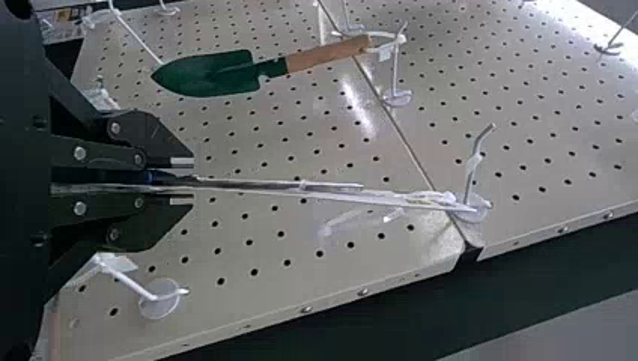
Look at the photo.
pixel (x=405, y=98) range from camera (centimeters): 40.4
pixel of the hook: (x=473, y=169)
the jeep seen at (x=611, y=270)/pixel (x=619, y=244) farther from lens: can't see any jeep
